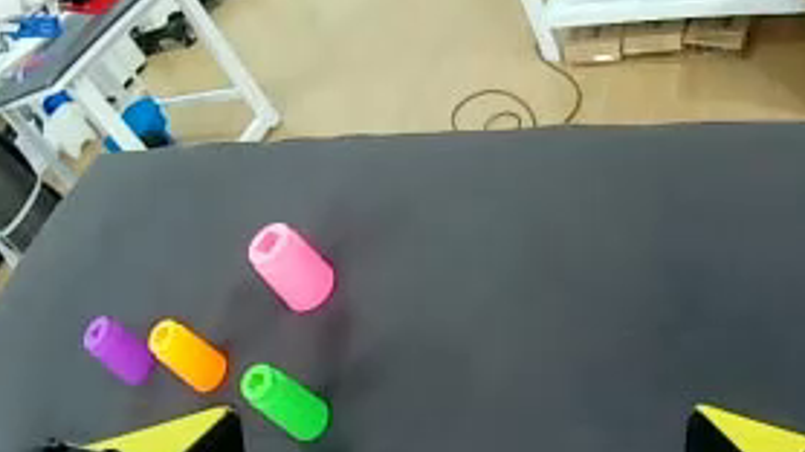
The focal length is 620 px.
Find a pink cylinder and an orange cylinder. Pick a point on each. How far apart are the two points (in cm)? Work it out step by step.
Pink cylinder: pixel (302, 279), depth: about 39.8 cm
Orange cylinder: pixel (201, 366), depth: about 38.3 cm
Gap across the image: about 9.7 cm
Depth gap = 39.8 - 38.3 = 1.5 cm
Total distance = sqrt(gap across the image^2 + depth gap^2) = sqrt(9.7^2 + 1.5^2) = 9.8 cm
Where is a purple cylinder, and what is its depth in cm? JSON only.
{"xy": [108, 340], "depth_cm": 40.1}
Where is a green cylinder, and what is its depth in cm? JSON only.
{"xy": [296, 409], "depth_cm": 32.4}
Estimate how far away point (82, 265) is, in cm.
59.8
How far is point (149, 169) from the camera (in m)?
0.67
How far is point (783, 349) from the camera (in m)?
0.27
